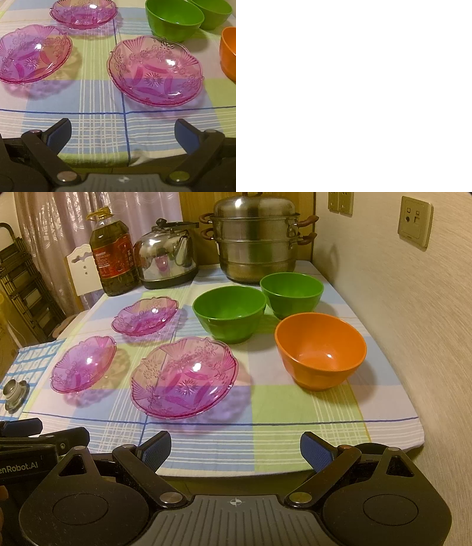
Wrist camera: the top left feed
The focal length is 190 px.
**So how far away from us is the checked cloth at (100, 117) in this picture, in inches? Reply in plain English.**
The checked cloth at (100, 117) lies at roughly 12.8in from the camera.

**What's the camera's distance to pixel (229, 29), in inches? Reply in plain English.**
Pixel (229, 29) sits 15.4in from the camera.

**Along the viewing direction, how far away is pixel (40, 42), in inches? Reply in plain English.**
The z-distance from the camera to pixel (40, 42) is 16.3in.

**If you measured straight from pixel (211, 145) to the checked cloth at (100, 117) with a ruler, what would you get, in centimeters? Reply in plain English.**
distance from pixel (211, 145) to the checked cloth at (100, 117) is roughly 25.6cm

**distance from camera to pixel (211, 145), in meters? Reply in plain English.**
Seen from the camera, pixel (211, 145) lies at a depth of 0.081m.

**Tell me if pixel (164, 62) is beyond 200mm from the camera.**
Yes.

